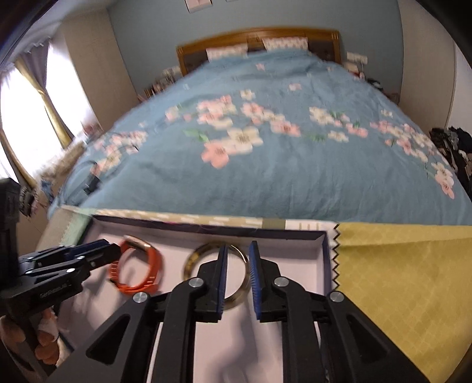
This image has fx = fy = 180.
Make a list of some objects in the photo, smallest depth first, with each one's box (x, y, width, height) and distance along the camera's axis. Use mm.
white box: [59, 217, 273, 166], 111 mm
gold bangle: [183, 242, 67, 68], 137 mm
orange wristband: [109, 235, 54, 60], 146 mm
blue floral bedsheet: [51, 50, 421, 175], 419 mm
pillow: [206, 43, 42, 18], 1318 mm

